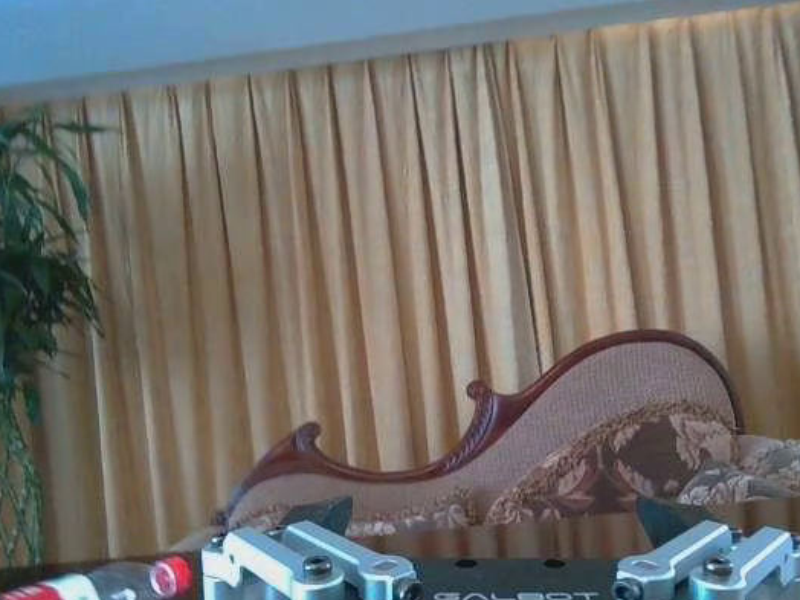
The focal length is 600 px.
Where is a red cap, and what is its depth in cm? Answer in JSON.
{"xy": [173, 571], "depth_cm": 52.3}
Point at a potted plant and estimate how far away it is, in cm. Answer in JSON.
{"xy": [37, 281], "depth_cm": 185.6}
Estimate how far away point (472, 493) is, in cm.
179.0
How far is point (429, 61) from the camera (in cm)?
246.6
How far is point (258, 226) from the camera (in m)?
2.499
